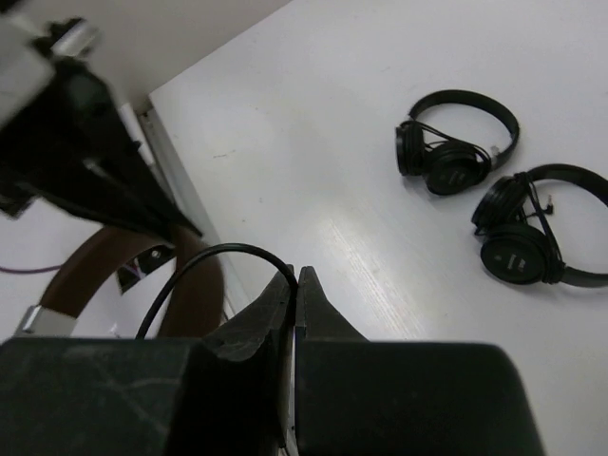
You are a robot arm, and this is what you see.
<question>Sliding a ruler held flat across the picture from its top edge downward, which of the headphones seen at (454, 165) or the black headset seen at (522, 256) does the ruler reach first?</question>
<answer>the headphones</answer>
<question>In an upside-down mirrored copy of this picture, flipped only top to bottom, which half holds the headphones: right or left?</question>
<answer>right</answer>
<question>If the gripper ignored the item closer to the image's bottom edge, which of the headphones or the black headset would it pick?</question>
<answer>the headphones</answer>
